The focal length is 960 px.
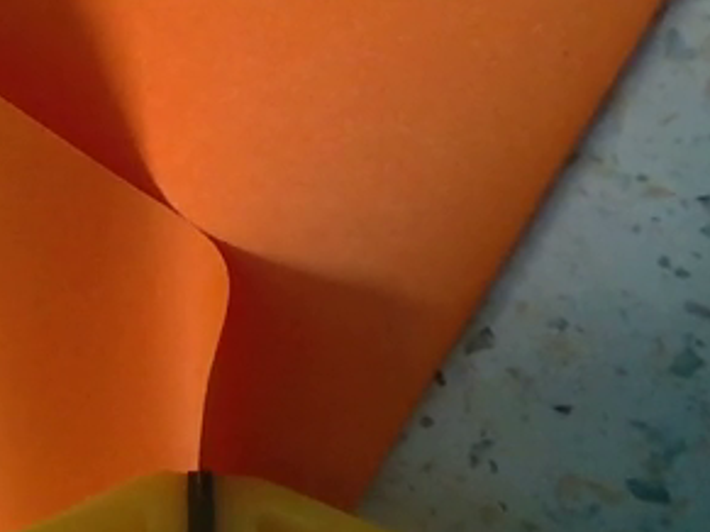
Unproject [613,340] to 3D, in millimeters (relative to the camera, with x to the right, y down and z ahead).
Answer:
(22, 6, 88)

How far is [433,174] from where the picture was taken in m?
0.09

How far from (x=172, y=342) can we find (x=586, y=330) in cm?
4.0

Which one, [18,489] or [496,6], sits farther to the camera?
[18,489]

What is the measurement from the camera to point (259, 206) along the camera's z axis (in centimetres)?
9.3

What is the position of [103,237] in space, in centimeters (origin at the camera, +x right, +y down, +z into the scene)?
(-2.6, -0.3, 9.8)

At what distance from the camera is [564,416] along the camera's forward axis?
0.295 ft

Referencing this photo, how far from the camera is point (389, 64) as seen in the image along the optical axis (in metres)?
0.09

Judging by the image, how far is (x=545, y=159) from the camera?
85mm

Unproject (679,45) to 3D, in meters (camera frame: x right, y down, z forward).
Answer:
(0.026, -0.018, 0.082)

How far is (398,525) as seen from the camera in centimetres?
9.8

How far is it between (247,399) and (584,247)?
0.04m

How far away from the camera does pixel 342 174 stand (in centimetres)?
8.9

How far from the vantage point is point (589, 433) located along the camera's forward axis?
9.0cm

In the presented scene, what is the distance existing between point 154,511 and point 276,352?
0.02 m

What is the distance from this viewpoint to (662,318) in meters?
0.09

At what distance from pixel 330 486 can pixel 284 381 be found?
0.01 meters

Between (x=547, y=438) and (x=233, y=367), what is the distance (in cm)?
3.0

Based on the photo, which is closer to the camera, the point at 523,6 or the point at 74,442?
the point at 523,6

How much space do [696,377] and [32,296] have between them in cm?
6.4
